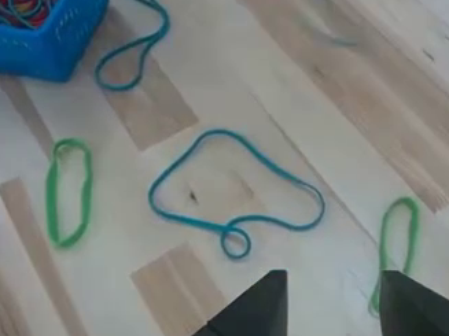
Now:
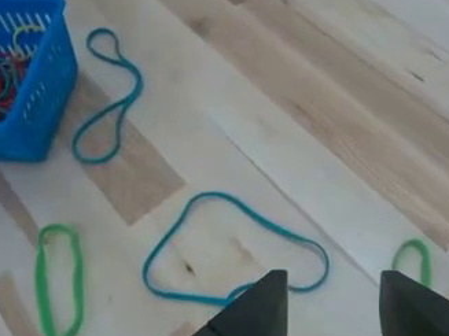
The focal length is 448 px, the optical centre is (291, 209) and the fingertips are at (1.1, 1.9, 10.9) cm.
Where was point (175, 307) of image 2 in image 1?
[176, 228]
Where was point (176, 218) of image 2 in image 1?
[186, 149]
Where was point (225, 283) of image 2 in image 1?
[225, 212]
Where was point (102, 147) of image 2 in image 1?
[124, 77]
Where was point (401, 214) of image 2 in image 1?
[397, 174]
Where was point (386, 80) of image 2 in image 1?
[400, 54]
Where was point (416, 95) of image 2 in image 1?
[426, 72]
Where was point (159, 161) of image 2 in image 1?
[177, 97]
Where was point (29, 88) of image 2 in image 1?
[63, 7]
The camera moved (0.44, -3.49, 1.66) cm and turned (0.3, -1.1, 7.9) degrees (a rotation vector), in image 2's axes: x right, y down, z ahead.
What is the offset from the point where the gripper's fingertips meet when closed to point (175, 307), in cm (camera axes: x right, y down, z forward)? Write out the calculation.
In image 1: (176, 228)
Lens distortion: small
Without the rotation = (176, 228) rotated by (-0.3, 1.1, -7.9) degrees = (189, 245)
Disparity in y = 245 - 307 = -62 px
Pixels from centre = 245 - 209 = 36 px
Depth = (focal length * move down - pixels from centre * move ahead) / disparity = (448 * (-3.49) - 36 * 1.66) / (-62) = (-1563.52 - 59.76) / (-62) = -1623.28 / (-62) = 26.2 cm
Right of the camera = (x - centre x) * depth / focal length = (175 - 291) * 26.2 / 448 = -6.8 cm
Down from the camera = (y - centre y) * depth / focal length = (307 - 209) * 26.2 / 448 = 5.7 cm
Offset = (right, down, depth) - fingertips = (-6.8, 5.7, 26.2) - (1.1, 1.9, 10.9) = (-7.9, 3.8, 15.3) cm
Is that point where the fingertips would close? no
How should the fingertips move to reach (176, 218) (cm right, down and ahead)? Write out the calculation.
In image 1: (186, 149)
Lens distortion: small
Without the rotation = (186, 149) rotated by (-0.3, 1.1, -7.9) degrees = (188, 166)
Disparity in y = 166 - 218 = -52 px
Pixels from centre = 166 - 209 = -43 px
Depth = (focal length * move down - pixels from centre * move ahead) / disparity = (448 * (-3.49) - (-43) * 1.66) / (-52) = (-1563.52 - (-71.38)) / (-52) = -1492.14 / (-52) = 28.7 cm
Right of the camera = (x - centre x) * depth / focal length = (176 - 291) * 28.7 / 448 = -7.4 cm
Down from the camera = (y - centre y) * depth / focal length = (218 - 209) * 28.7 / 448 = 0.6 cm
Offset = (right, down, depth) - fingertips = (-7.4, 0.6, 28.7) - (1.1, 1.9, 10.9) = (-8.5, -1.3, 17.8) cm
Is that point where the fingertips would close? no
